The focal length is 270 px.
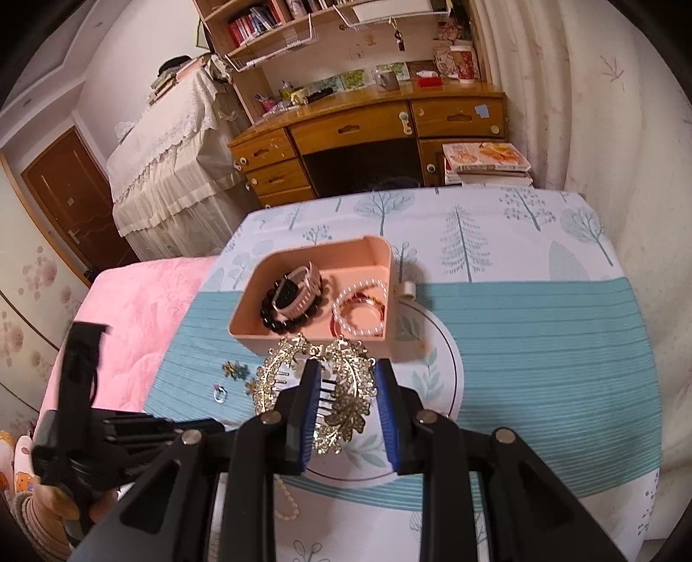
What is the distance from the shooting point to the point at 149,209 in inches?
52.75

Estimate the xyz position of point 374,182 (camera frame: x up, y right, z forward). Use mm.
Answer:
(608, 142, 1296)

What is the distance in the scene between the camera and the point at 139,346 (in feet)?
2.006

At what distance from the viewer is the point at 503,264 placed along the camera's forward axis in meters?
0.270

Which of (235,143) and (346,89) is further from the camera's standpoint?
(346,89)

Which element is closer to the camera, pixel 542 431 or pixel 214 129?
pixel 542 431

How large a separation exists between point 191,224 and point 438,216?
1.523 meters

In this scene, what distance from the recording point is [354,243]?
30.2 cm

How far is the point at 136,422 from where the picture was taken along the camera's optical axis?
0.496 ft

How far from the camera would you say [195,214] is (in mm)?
1308

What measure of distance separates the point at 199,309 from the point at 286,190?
0.959 metres

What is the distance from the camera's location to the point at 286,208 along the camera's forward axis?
0.497 meters

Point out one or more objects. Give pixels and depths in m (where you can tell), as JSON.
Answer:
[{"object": "pink quilt", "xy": [143, 311], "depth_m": 0.710}, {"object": "bookshelf hutch", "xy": [277, 26]}, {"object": "wooden desk", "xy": [368, 126], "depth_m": 0.834}, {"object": "lace-draped cabinet", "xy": [164, 143]}]

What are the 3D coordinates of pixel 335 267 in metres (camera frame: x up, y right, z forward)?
(0.039, -0.015, 0.338)

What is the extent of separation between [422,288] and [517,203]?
22.0cm

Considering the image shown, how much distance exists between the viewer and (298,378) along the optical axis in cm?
13.8

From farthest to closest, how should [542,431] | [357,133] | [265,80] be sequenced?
[265,80], [357,133], [542,431]

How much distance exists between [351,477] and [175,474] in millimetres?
178
